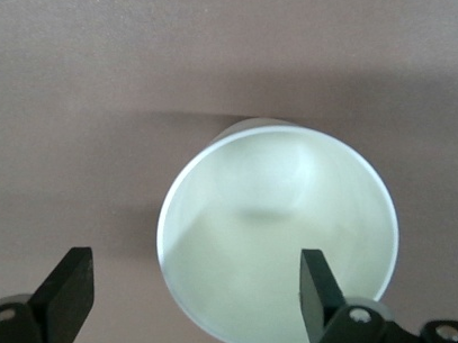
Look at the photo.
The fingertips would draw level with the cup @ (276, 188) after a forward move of six centimetres.
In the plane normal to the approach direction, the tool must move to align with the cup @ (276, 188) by four centimetres right and two centimetres up.
